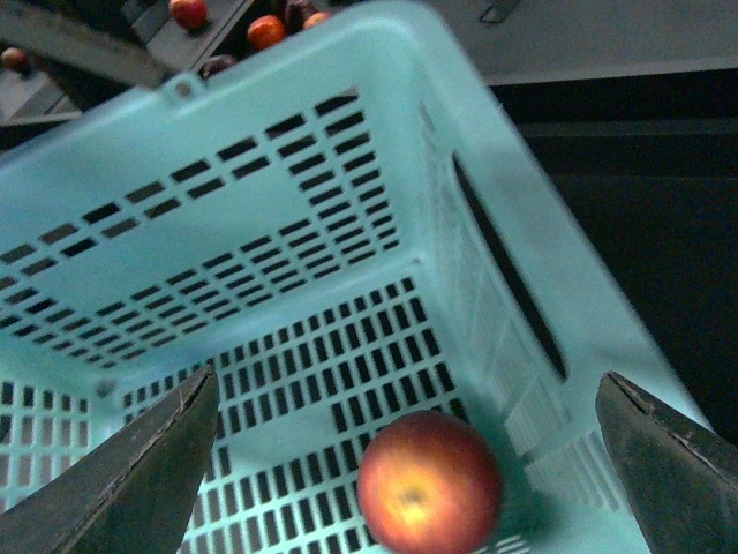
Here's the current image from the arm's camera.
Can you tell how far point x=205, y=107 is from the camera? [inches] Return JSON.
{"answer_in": 9.0}

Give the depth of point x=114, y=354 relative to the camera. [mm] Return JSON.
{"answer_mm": 355}

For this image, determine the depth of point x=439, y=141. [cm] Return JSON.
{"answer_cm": 22.1}

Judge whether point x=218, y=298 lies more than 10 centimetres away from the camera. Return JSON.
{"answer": true}

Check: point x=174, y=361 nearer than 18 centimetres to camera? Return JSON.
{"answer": false}

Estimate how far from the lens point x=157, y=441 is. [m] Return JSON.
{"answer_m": 0.074}

